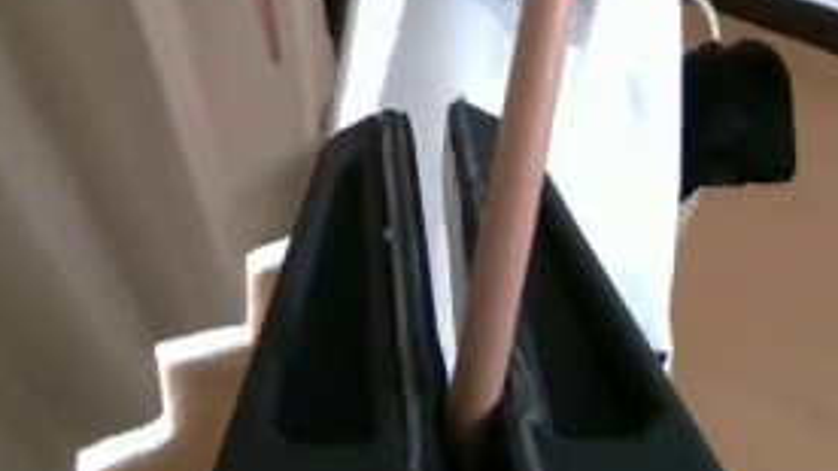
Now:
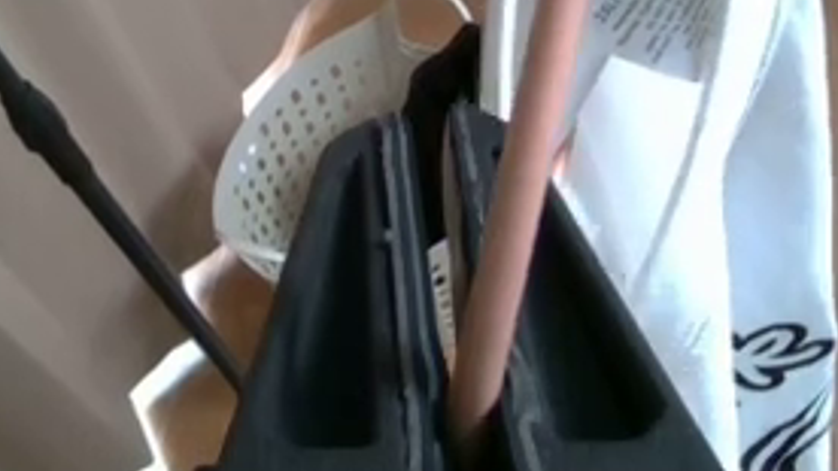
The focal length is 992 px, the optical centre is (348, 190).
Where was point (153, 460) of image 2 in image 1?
[243, 317]
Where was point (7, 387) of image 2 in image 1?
[159, 195]
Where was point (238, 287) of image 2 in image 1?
hidden
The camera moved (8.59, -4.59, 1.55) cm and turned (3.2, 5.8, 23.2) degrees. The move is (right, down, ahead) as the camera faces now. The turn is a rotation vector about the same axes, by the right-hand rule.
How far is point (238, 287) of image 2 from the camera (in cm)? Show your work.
Match in image 1: hidden, so can't triangulate
Estimated depth ≈ 157.7 cm
